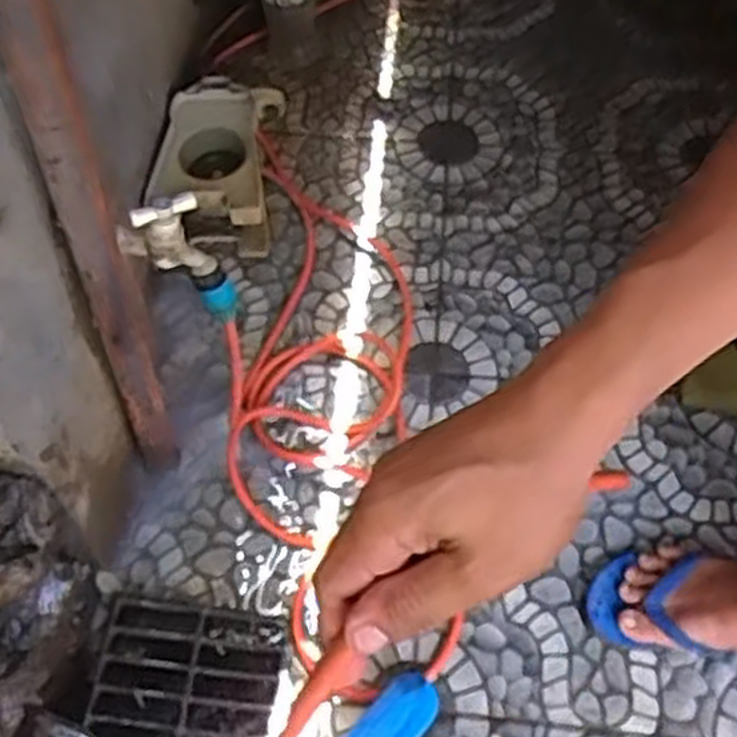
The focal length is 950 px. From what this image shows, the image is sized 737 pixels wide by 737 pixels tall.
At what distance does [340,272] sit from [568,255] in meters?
0.32

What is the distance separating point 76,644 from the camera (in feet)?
3.69

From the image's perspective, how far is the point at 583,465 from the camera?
37.9cm

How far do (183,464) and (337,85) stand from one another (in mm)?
670

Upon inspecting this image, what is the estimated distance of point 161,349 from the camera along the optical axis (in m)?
1.29

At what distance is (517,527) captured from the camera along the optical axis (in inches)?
14.82

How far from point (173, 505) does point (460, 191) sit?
0.60 meters

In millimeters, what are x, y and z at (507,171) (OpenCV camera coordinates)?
(211, -301, 1415)

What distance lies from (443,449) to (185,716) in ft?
2.65

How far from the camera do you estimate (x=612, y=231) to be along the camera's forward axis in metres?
1.35

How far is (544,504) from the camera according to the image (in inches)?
14.83

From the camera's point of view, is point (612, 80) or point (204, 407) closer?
point (204, 407)

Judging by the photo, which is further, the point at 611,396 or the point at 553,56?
the point at 553,56

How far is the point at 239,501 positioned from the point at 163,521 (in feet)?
0.30

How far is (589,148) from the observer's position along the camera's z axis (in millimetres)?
1425

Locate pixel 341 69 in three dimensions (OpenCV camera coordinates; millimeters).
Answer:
(-44, -494, 1515)

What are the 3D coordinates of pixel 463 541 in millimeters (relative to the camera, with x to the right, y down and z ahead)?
(36, 64, 376)

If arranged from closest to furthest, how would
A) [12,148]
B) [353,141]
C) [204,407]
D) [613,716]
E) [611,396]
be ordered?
1. [611,396]
2. [12,148]
3. [613,716]
4. [204,407]
5. [353,141]

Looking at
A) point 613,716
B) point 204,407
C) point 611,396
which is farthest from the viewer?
point 204,407

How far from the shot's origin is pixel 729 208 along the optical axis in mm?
385

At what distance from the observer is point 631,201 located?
4.488 ft

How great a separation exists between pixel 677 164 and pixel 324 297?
0.57m
